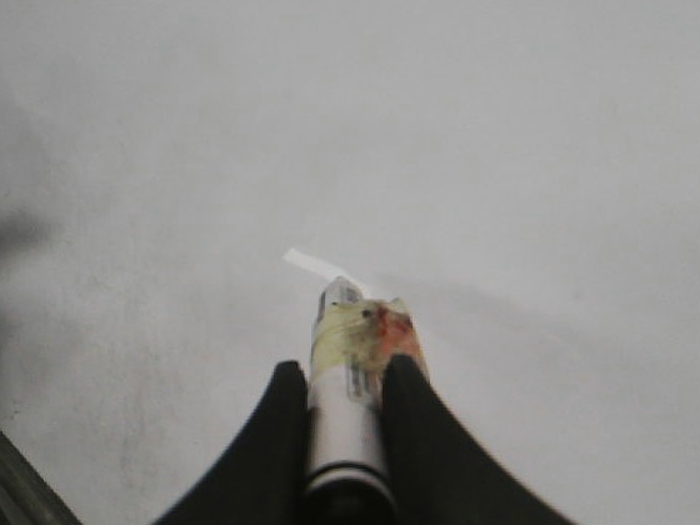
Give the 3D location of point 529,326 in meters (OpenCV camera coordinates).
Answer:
(0.066, 0.024, 0.227)

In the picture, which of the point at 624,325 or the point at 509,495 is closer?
the point at 509,495

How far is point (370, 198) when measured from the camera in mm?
277

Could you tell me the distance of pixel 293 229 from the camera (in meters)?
0.294

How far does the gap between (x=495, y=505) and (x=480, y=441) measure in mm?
163

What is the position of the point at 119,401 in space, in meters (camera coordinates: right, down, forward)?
(-0.123, 0.074, 0.329)

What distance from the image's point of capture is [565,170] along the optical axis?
235 mm

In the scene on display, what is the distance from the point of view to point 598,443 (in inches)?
8.20

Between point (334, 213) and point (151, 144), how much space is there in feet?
0.486

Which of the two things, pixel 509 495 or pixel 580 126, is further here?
pixel 580 126

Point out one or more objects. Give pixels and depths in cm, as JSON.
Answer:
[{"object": "board", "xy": [464, 116], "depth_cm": 26.3}]

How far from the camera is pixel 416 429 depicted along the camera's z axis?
0.288 ft

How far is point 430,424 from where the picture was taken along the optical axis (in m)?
0.089

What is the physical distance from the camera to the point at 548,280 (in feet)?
0.749

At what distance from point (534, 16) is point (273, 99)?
0.138 m

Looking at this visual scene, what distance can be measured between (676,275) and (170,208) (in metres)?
0.254

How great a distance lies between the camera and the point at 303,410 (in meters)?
0.095

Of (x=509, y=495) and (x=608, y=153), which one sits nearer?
(x=509, y=495)
